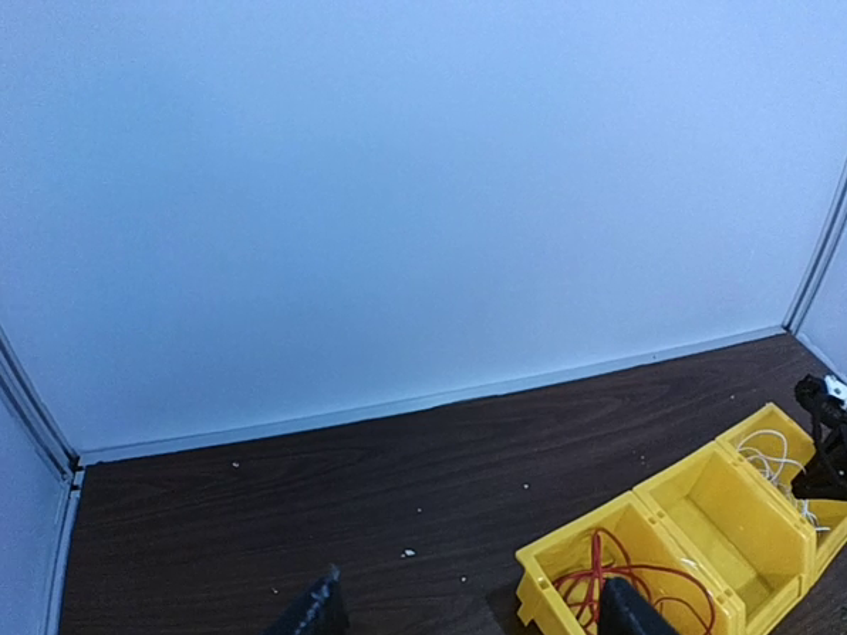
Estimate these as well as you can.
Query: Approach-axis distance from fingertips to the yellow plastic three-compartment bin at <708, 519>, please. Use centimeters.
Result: approximately 26.9 cm
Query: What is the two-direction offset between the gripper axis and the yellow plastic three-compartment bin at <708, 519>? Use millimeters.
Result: 250 mm right, then 251 mm down
